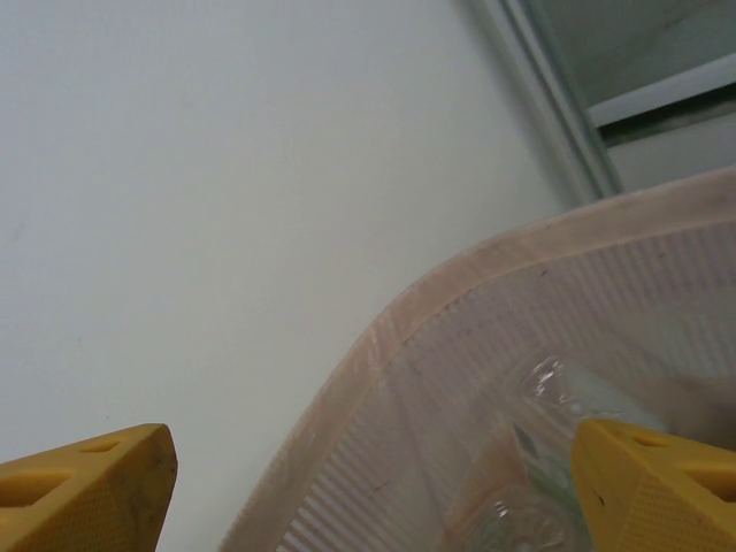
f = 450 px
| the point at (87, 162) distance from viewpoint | 317mm |
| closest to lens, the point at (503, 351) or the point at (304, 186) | the point at (503, 351) |
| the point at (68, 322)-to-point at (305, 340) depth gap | 83mm |
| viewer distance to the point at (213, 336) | 341mm |
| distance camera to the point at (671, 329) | 210mm |
